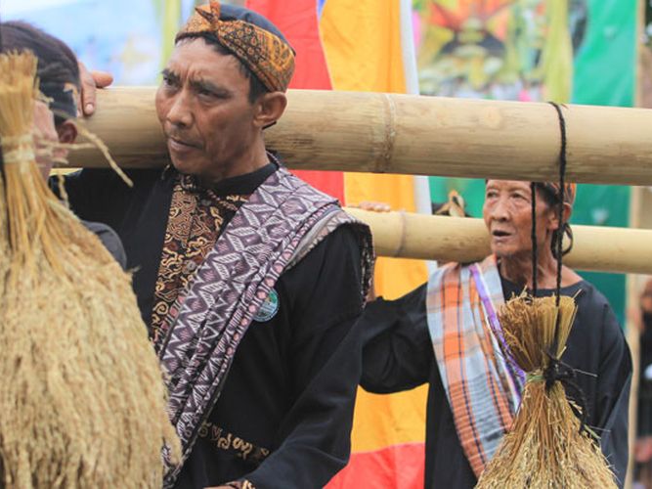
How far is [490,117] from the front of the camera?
5442 millimetres

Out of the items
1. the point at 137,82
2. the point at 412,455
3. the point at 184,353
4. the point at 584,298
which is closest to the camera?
the point at 184,353

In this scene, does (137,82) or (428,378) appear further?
(137,82)

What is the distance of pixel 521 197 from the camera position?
292 inches

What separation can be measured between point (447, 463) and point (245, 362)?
2.53 metres

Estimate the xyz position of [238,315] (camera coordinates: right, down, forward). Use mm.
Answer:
(-191, 154, 4596)

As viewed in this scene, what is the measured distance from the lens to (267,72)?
4884 mm

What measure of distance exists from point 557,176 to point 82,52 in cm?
885

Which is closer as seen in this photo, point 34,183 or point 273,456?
point 34,183

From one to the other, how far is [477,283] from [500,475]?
82.2 inches

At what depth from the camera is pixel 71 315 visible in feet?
11.2

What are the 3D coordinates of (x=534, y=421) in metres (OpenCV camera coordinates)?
(0.53, 0.45, 5.42)

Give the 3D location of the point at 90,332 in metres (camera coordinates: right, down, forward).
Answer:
(-0.38, 0.14, 3.44)

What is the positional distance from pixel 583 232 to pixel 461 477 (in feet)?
3.80

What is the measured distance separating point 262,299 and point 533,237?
1.69m

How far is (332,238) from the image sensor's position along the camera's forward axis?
485 cm

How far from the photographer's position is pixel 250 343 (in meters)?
4.75

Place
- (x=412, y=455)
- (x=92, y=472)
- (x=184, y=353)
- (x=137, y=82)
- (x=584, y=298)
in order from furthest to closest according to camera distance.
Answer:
(x=137, y=82), (x=412, y=455), (x=584, y=298), (x=184, y=353), (x=92, y=472)

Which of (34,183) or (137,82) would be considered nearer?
(34,183)

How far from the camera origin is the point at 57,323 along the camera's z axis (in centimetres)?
337

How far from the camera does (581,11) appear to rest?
14.1 m

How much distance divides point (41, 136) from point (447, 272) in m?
4.10

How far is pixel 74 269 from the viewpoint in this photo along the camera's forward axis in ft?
11.5
